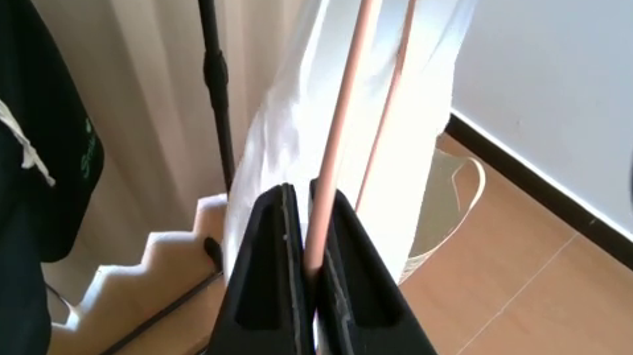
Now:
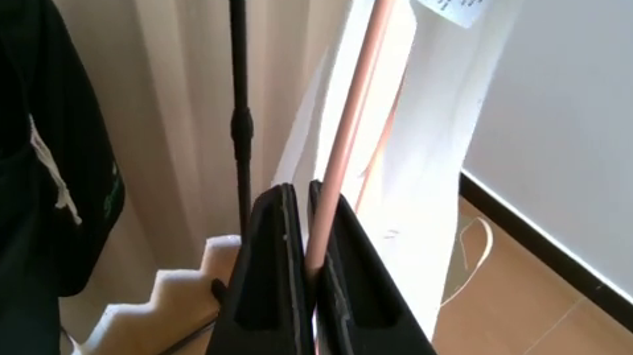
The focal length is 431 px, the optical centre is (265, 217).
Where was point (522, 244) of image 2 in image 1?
[514, 183]
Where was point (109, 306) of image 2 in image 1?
[100, 268]
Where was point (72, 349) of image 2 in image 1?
[67, 311]
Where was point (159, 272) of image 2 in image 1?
[150, 234]
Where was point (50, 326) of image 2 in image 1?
[35, 293]
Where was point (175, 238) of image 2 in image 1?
[163, 200]
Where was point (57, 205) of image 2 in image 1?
[24, 165]
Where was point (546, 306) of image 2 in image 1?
[540, 244]
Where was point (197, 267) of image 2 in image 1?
[190, 228]
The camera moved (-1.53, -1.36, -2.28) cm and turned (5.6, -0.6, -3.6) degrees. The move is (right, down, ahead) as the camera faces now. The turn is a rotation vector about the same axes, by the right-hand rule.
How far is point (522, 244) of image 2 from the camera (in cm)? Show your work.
Same point in image 1: (514, 183)
Lens distortion: small
Corrected for the turn = (514, 183) rotated by (-5.6, 0.6, 3.6) degrees = (520, 241)
Disparity in y = 241 − 244 = -3 px, too small to triangulate
Depth by eye ≈ 147.2 cm
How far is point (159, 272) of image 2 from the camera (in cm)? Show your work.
Same point in image 1: (150, 234)
Lens distortion: small
Corrected for the turn = (150, 234) rotated by (-5.6, 0.6, 3.6) degrees = (152, 269)
Disparity in x = 152 − 159 = -7 px, too small to triangulate
Depth by eye ≈ 123.9 cm
